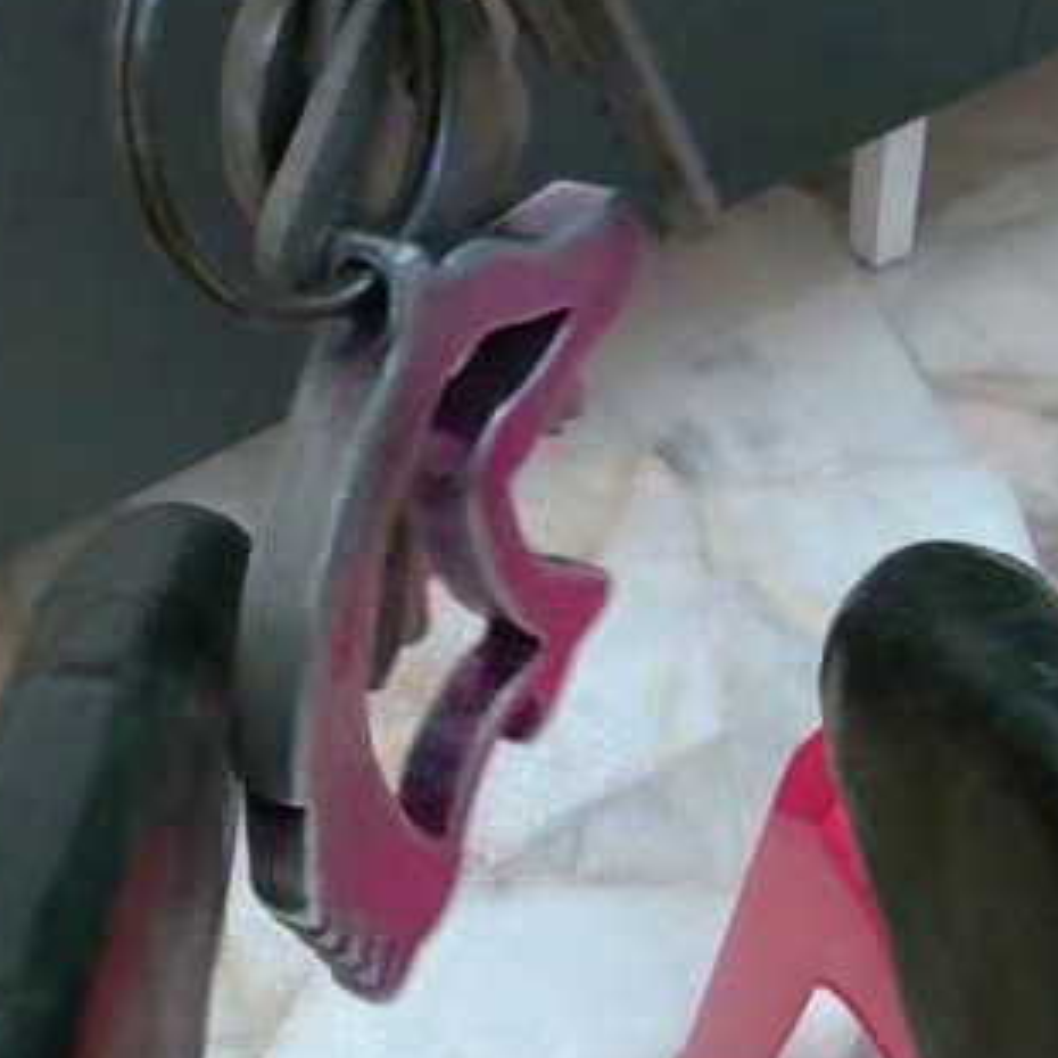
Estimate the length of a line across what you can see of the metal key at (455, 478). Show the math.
Physical span ≈ 5.8 cm
Edge pixels: (323, 955), (533, 199)
Span in the image = √((533 − 323)² + (955 − 199)²) = 785 px
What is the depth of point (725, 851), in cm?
86.8
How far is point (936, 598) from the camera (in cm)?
9.0
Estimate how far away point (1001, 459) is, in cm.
102.4
